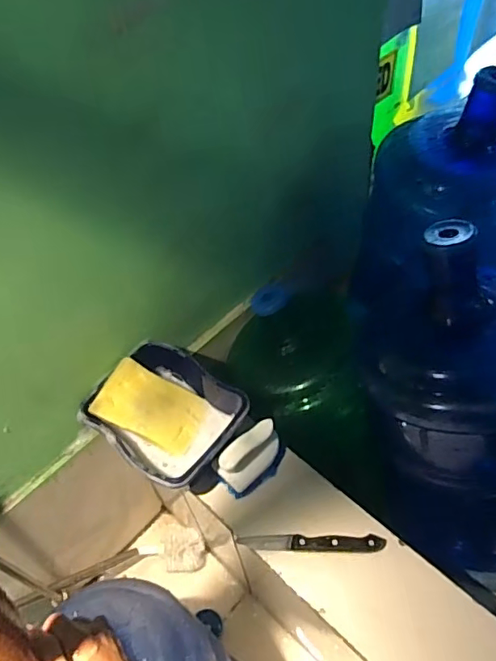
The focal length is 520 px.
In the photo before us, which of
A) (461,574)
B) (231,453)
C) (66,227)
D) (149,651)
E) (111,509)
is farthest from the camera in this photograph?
(111,509)

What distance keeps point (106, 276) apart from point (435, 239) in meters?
0.425

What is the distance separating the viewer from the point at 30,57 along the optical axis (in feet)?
1.597

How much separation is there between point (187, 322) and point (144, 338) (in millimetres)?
88

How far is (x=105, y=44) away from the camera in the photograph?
52.5 cm

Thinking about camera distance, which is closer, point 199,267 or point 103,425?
point 103,425

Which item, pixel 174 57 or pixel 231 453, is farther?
pixel 231 453

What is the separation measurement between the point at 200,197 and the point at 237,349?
280 millimetres

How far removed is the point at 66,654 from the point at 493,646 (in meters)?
0.455

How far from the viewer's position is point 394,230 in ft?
2.884

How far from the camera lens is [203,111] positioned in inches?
26.72

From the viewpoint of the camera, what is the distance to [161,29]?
563 mm

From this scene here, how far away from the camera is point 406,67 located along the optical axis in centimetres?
124.7

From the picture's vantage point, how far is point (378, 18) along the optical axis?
0.813 metres

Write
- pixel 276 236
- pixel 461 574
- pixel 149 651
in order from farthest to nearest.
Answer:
pixel 276 236, pixel 461 574, pixel 149 651

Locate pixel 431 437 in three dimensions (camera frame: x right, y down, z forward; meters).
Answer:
(0.228, 0.133, 0.646)

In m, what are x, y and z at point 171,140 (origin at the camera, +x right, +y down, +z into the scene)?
(-0.097, -0.243, 0.666)

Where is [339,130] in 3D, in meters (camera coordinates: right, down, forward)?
(0.158, -0.345, 0.900)

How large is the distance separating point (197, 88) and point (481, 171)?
43.1 centimetres

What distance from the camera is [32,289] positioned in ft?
2.059

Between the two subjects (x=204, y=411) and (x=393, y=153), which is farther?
(x=393, y=153)

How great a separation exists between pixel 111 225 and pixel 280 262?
359 mm

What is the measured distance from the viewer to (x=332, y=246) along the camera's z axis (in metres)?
1.006
